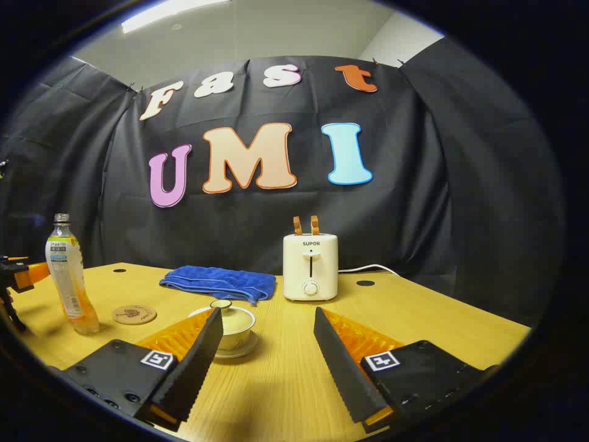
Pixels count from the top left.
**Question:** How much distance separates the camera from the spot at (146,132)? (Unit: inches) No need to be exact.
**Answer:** 30 in

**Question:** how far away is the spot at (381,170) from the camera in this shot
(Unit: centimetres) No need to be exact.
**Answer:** 68 cm

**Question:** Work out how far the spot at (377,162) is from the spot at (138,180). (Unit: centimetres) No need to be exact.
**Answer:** 108 cm

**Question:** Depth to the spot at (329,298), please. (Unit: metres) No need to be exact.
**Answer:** 0.42 m

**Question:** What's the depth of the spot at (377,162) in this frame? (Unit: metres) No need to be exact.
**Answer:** 0.69 m

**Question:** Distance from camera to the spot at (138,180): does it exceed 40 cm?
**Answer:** yep

